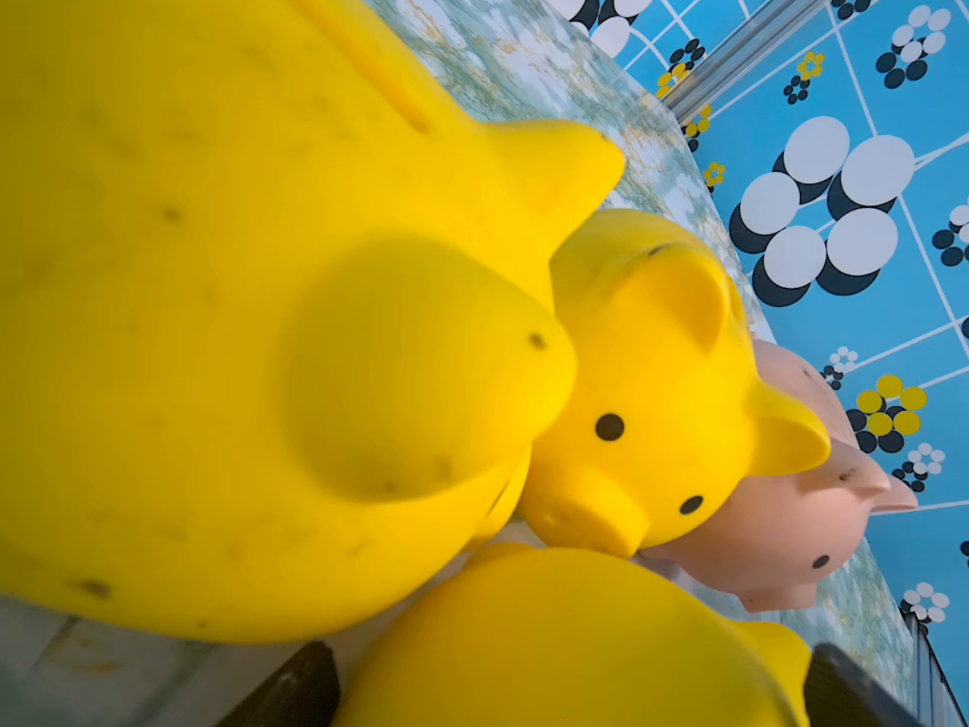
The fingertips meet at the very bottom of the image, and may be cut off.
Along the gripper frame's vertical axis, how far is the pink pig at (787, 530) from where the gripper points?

0.046 m down.

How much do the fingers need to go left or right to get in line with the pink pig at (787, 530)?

0.091 m to the right.

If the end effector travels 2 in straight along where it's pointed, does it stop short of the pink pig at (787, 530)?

Yep.

